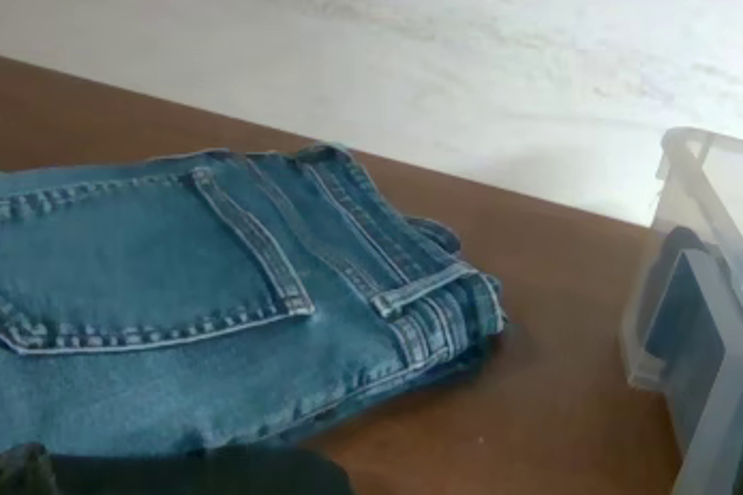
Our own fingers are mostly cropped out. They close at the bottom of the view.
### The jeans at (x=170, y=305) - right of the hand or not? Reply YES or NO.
NO

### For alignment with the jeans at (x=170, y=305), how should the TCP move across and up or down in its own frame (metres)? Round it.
It's 0.10 metres left and 0.09 metres down.

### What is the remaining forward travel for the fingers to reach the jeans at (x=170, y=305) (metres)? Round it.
Close to 0.19 metres.

